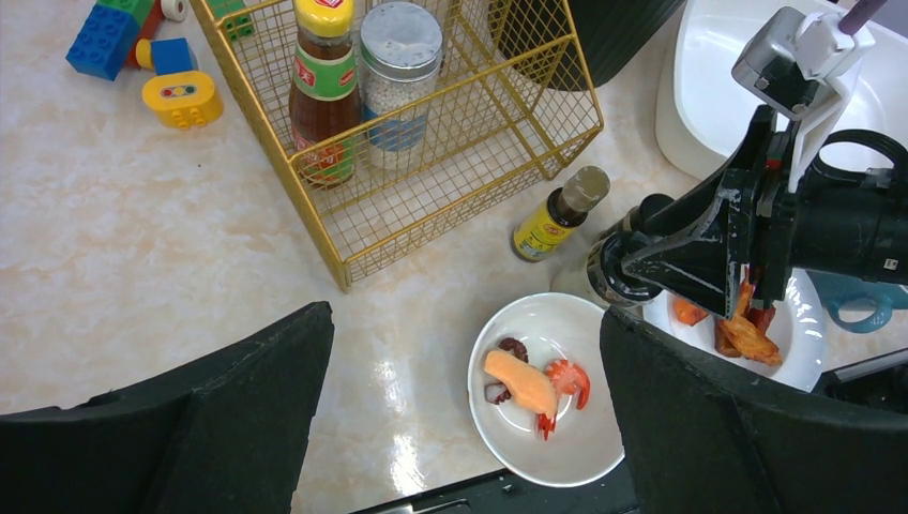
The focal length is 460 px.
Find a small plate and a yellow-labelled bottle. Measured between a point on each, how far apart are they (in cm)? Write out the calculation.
Small plate: at (549, 320), depth ≈ 43.0 cm
Yellow-labelled bottle: at (543, 230), depth ≈ 41.1 cm
Difference across the image ≈ 8.3 cm
Depth difference = 43.0 − 41.1 = 1.9 cm
Distance = √(difference across the image² + depth difference²) = √(8.3² + 1.9²) = 8.5 cm
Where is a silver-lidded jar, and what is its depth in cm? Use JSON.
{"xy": [402, 29], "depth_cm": 31.0}
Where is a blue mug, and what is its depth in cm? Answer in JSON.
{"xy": [846, 293], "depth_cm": 48.6}
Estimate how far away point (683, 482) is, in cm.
9.2
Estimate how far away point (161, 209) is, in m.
0.429
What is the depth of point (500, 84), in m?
0.537
